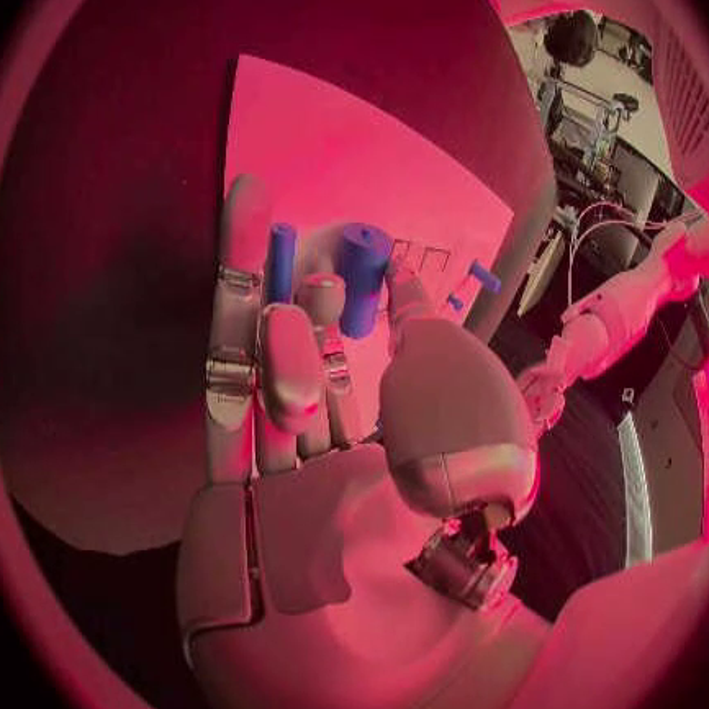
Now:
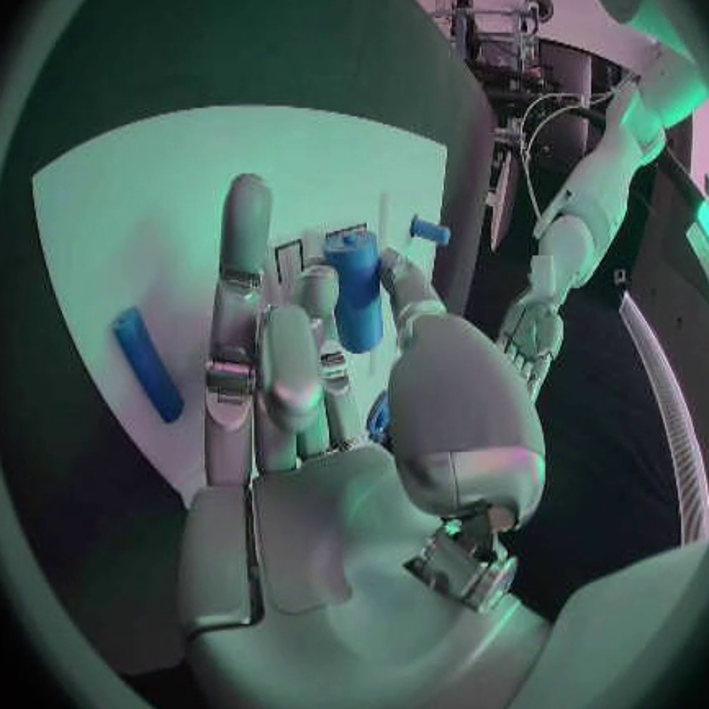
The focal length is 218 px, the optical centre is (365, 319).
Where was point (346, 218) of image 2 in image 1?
[432, 238]
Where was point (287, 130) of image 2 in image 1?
[421, 154]
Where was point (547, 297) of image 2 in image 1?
[558, 375]
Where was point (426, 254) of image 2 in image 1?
[471, 293]
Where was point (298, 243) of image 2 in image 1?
[404, 241]
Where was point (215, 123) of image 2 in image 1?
[381, 123]
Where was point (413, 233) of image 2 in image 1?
[471, 272]
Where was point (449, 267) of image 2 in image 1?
[482, 313]
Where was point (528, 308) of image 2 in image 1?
[538, 378]
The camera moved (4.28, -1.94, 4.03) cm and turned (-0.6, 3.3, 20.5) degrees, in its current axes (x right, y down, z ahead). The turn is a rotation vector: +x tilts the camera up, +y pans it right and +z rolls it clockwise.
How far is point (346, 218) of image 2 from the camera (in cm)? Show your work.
Match in image 1: (432, 238)
Lens distortion: too large to triangulate
Estimated depth ~ 16.5 cm
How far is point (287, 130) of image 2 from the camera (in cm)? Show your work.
Match in image 1: (421, 154)
Lens distortion: too large to triangulate
Estimated depth ~ 10.8 cm
